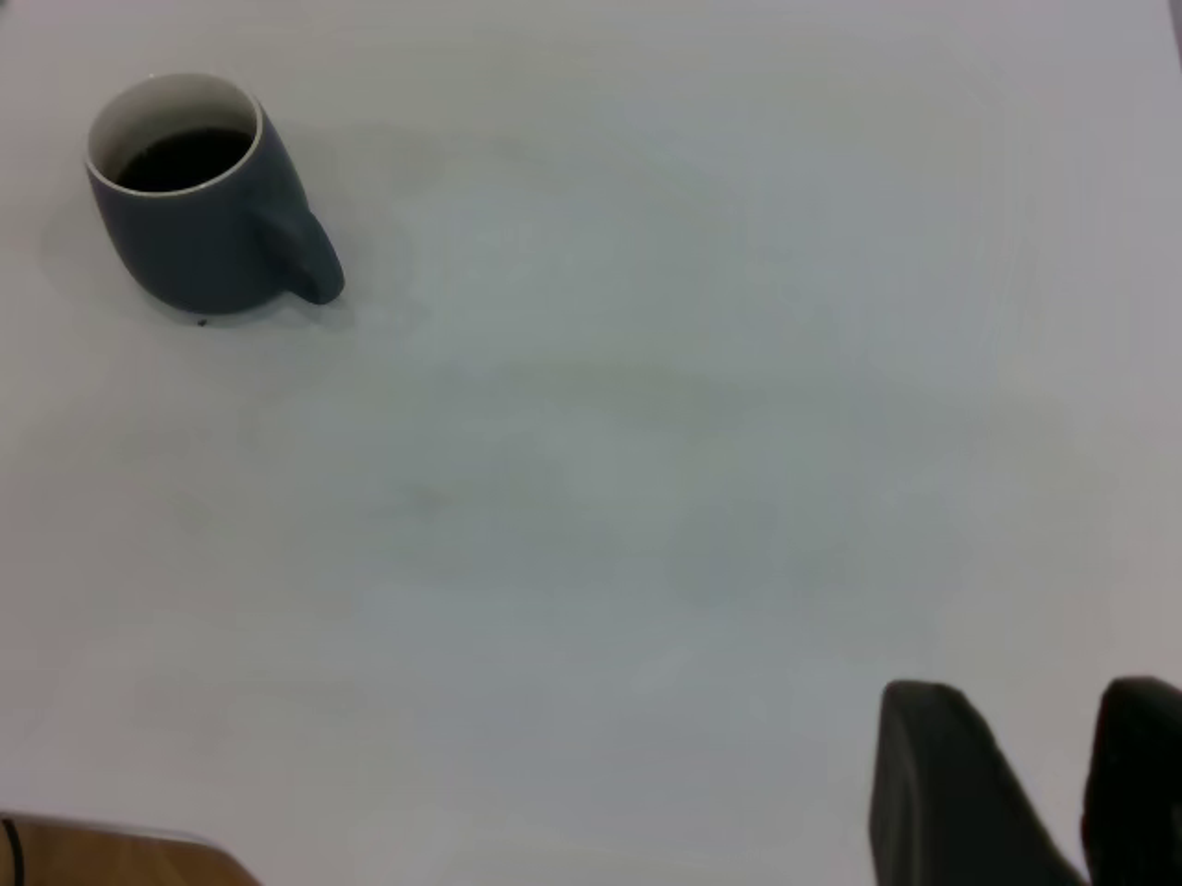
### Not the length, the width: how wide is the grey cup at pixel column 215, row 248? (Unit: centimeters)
9 cm

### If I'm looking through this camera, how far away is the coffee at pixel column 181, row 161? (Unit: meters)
0.57 m

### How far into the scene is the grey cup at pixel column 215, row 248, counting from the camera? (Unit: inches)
21 in

